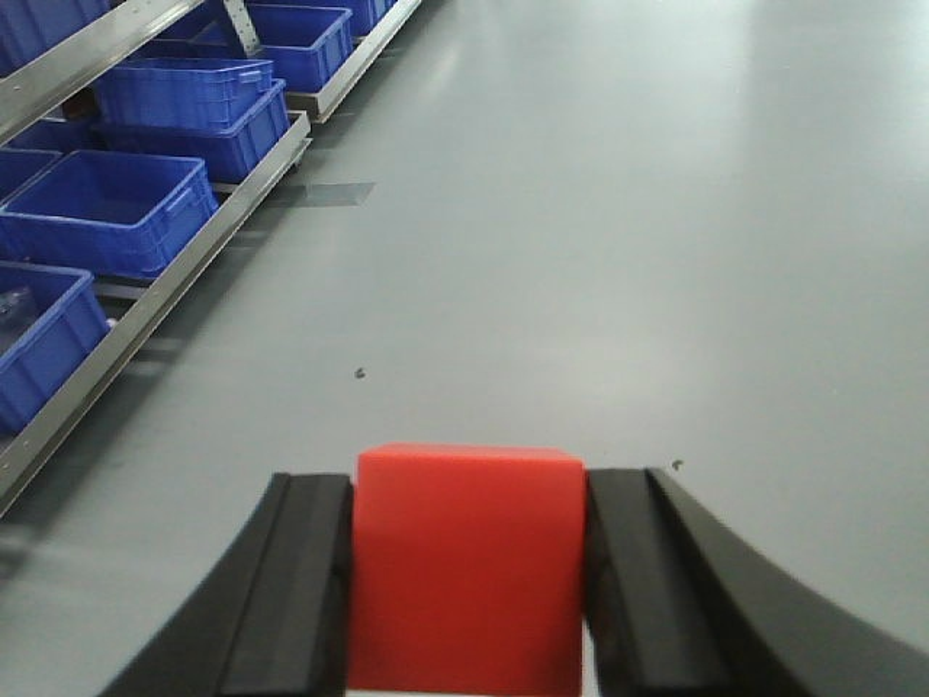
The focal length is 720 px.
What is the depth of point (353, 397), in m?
1.61
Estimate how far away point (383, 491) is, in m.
0.11
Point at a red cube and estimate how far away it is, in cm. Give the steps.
Pixel: (468, 567)
Edge pixels: (353, 566), (584, 574)
Span in the image = √((584 − 353)² + (574 − 566)²) = 231 px
Actual span ≈ 3.5 cm
Distance = focal length × actual span ÷ span in the image = 720 × 3.5 ÷ 231 = 10.9 cm
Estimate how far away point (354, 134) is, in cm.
265.0
